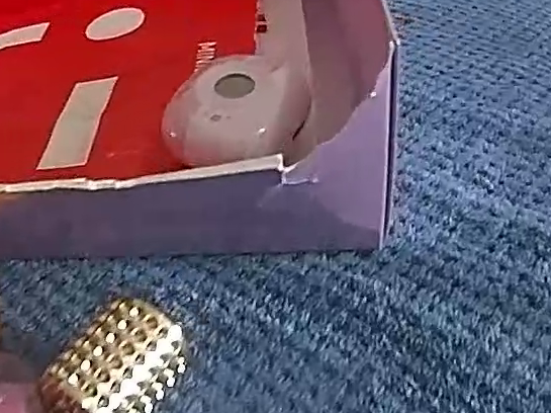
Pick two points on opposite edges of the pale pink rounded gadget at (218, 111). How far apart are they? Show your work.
Real size ~ 5.0 cm
Endpoints: (163, 120), (311, 97)
Size in the image = sqrt((311 - 163)**2 + (120 - 97)**2) = 150 px
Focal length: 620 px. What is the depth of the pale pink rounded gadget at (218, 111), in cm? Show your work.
Depth = focal length * real size / size in the image = 620 * 5.0 / 150 = 20.7 cm
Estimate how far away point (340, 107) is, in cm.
22.9
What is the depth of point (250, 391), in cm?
15.0
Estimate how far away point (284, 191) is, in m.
0.157
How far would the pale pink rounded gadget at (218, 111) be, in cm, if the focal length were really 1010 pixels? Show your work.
Depth = focal length * real size / size in the image = 1010 * 5.0 / 150 = 33.7 cm
